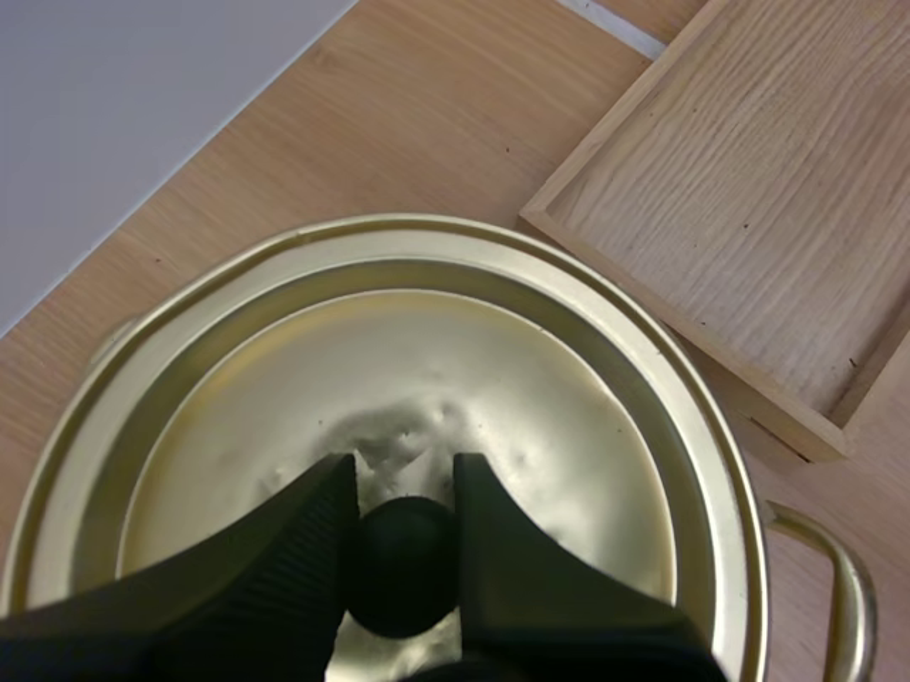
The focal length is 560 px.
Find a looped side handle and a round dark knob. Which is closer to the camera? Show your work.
Looped side handle: pixel (839, 570), depth: about 13.6 cm
Round dark knob: pixel (401, 570), depth: about 10.8 cm
Depths: 10.8 < 13.6
Answer: round dark knob
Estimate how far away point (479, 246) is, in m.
0.143
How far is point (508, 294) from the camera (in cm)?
14.5
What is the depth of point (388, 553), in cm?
10.9
